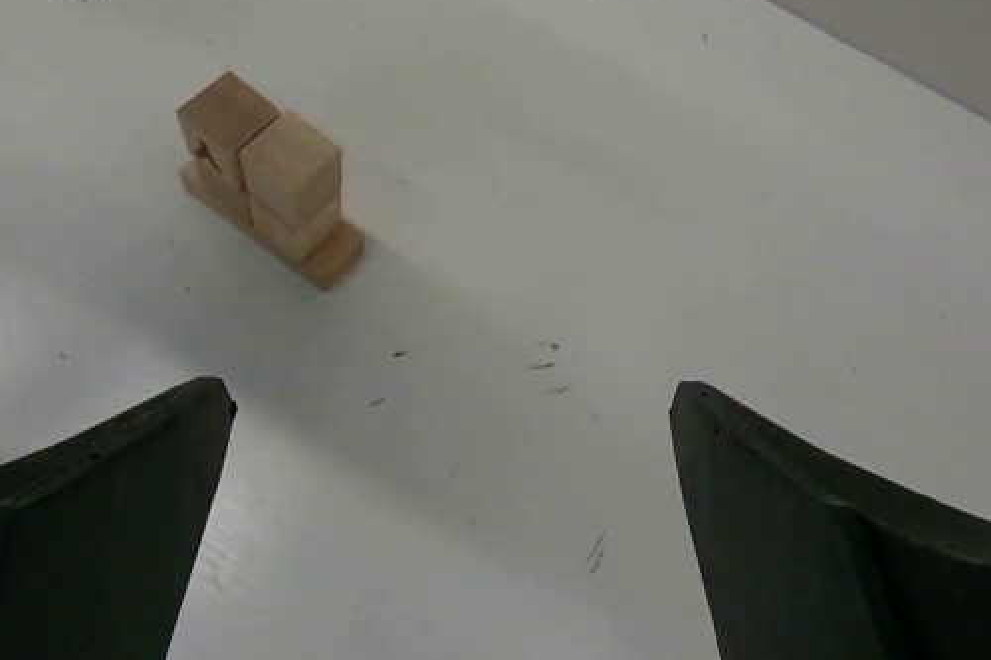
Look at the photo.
the wood block tower @ <258, 165> depth (from camera):
30.9cm
grip width for the wood block tower @ <258, 165>:
10.0cm
